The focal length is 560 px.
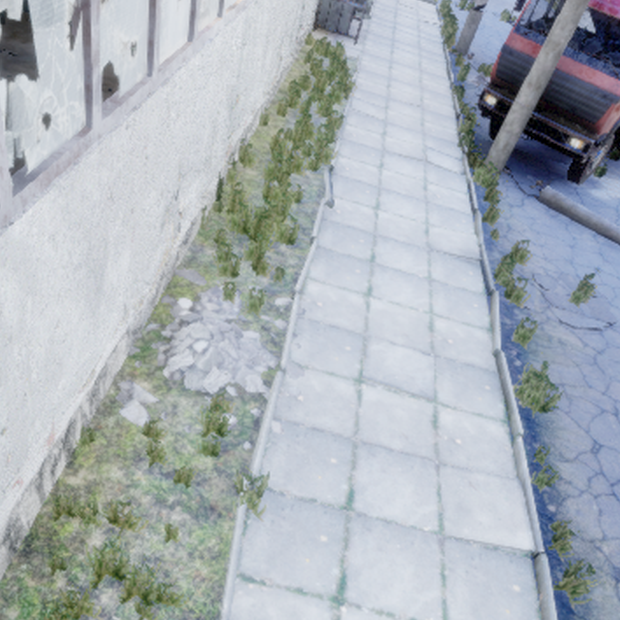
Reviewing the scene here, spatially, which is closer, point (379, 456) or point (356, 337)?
point (379, 456)

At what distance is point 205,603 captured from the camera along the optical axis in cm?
436

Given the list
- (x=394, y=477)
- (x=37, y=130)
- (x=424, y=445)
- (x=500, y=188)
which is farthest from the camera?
(x=500, y=188)

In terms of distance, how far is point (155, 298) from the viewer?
7200mm

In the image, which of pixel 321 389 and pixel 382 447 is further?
pixel 321 389

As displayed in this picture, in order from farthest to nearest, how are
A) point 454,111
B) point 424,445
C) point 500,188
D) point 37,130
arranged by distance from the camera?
point 454,111 > point 500,188 > point 37,130 > point 424,445

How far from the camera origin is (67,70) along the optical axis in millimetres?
12430

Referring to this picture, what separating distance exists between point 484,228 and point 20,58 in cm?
998

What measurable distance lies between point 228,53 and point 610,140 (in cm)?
1065

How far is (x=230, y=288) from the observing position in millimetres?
8037

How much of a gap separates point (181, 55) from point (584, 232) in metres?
10.0

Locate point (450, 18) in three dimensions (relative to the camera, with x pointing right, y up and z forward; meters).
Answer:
(6.01, 12.12, 26.95)

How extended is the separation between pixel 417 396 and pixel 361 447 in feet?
4.25

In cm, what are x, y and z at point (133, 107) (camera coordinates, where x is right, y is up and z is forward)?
(-149, 164, 506)

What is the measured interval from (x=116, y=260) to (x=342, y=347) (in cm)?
333

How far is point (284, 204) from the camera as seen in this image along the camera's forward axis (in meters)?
10.4

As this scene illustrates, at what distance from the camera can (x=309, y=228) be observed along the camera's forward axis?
393 inches

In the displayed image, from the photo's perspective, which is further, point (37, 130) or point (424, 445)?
point (37, 130)

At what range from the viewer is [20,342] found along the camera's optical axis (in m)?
3.69

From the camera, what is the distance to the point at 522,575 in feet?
17.6

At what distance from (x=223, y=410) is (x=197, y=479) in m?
0.74

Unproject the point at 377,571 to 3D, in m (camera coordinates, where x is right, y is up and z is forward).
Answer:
(0.65, -2.50, 5.00)

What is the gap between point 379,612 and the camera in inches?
184
